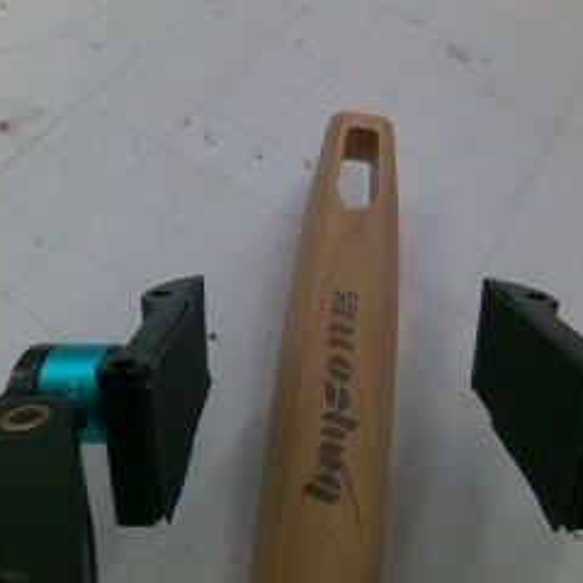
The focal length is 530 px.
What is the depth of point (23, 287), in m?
0.128
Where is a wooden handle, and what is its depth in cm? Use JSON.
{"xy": [324, 470], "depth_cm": 9.2}
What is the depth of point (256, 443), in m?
0.112
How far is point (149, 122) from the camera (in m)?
0.155
